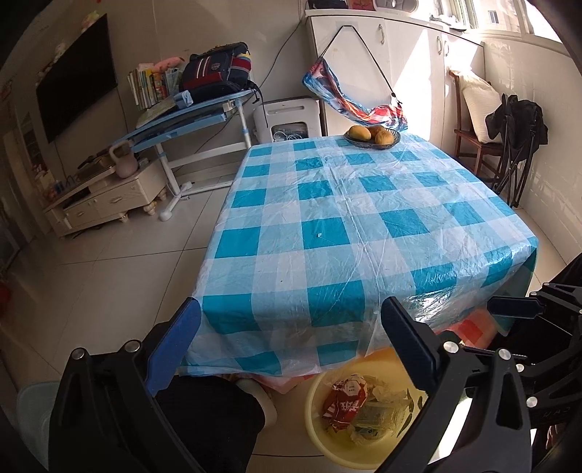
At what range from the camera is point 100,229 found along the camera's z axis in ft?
4.524

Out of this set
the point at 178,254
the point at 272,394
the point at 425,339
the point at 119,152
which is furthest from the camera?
the point at 119,152

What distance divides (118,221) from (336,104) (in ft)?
5.732

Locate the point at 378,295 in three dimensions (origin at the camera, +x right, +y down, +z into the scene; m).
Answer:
(0.085, 0.057, 0.200)

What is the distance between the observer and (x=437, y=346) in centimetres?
6.4

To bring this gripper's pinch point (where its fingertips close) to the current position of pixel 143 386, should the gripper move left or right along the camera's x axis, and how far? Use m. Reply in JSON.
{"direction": "left", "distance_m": 0.044}

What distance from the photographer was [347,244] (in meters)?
0.256

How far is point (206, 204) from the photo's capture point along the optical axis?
1297 millimetres

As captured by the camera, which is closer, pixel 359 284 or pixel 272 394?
pixel 359 284

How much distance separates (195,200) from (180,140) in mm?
476

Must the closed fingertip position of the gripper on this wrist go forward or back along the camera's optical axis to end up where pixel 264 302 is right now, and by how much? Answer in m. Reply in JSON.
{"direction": "forward", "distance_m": 0.082}

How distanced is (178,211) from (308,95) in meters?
1.084

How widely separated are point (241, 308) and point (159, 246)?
1.058 metres

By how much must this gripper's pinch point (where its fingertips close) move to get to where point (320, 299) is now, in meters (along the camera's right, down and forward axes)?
(0.029, 0.025, 0.076)

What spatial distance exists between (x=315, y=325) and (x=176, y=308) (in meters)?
0.721

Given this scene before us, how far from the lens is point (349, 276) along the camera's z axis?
21.8 cm

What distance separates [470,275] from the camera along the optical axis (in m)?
0.188

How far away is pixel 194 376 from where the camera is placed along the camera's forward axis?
0.263 m

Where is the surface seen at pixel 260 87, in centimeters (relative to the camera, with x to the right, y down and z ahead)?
(-18.1, -92.9, 116.7)

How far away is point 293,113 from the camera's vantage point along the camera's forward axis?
42.48 inches

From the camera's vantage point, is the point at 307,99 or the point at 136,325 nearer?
the point at 136,325

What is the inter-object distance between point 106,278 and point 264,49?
162.5 centimetres

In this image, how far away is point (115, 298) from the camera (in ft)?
2.675

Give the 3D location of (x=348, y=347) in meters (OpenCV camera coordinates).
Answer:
(0.078, 0.147, 0.265)

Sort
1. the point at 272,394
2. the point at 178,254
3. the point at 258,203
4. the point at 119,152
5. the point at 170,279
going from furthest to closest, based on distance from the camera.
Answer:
the point at 119,152, the point at 178,254, the point at 170,279, the point at 272,394, the point at 258,203

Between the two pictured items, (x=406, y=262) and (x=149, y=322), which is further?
(x=149, y=322)

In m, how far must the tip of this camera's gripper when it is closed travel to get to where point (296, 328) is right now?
0.113
